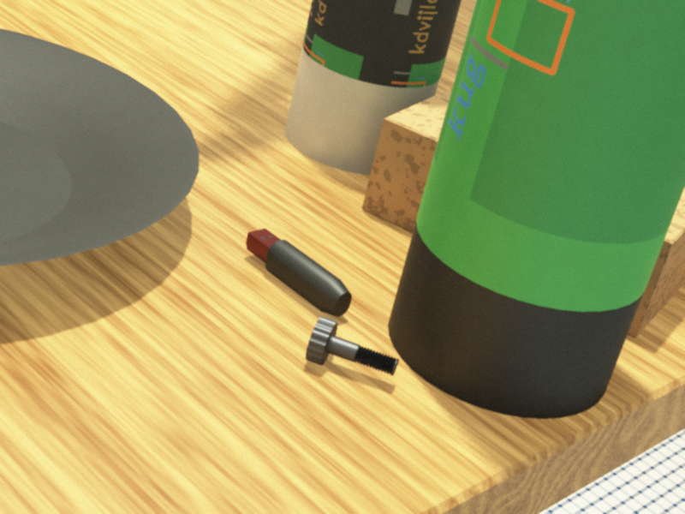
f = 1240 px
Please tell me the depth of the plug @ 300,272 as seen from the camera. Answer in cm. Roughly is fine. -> approximately 41 centimetres
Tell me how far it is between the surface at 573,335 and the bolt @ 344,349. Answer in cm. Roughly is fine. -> approximately 7 centimetres
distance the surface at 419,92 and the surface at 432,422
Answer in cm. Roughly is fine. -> approximately 18 centimetres
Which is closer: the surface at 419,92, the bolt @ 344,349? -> the bolt @ 344,349
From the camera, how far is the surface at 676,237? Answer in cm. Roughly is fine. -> approximately 43 centimetres
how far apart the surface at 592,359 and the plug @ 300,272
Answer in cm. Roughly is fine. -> approximately 10 centimetres
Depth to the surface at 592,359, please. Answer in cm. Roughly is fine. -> approximately 38 centimetres
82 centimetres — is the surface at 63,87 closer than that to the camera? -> yes
